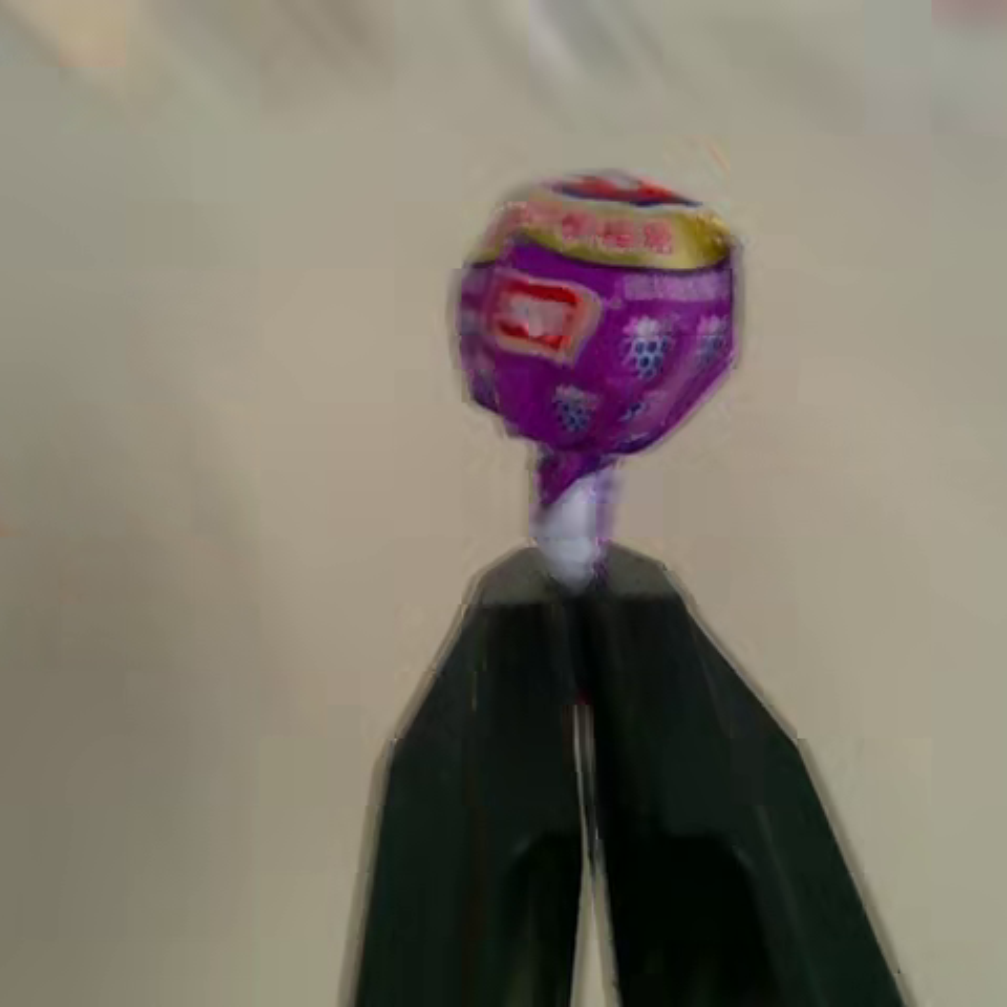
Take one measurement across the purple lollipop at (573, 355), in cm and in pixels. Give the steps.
Physical span ≈ 2.6 cm
Edges: (460, 280), (679, 425)
Apparent span = sqrt((679 - 460)^2 + (425 - 280)^2) = 263 px
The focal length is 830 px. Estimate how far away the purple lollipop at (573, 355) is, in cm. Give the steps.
Distance = focal length * physical span / apparent span = 830 * 2.6 / 263 = 8.2 cm
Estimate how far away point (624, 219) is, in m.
0.080
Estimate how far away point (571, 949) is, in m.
0.064
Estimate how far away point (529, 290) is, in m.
0.079
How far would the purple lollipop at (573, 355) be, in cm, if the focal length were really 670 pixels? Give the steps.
Distance = focal length * physical span / apparent span = 670 * 2.6 / 263 = 6.6 cm
